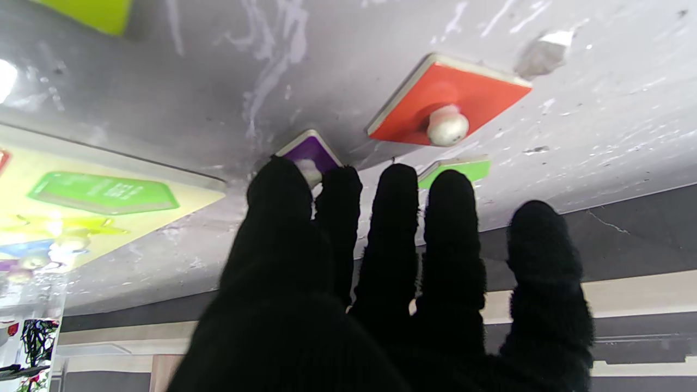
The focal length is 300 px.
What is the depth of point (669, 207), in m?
0.309
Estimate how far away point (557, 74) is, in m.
0.098
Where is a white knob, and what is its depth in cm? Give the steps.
Position in the image: (448, 124)
Opposite edges: (439, 109), (455, 144)
Apparent size = sqrt((455 - 439)^2 + (144 - 109)^2) = 38 px
True size ≈ 1.3 cm
Depth = focal length * true size / apparent size = 300 * 1.3 / 38 = 10.3 cm
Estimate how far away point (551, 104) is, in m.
0.116
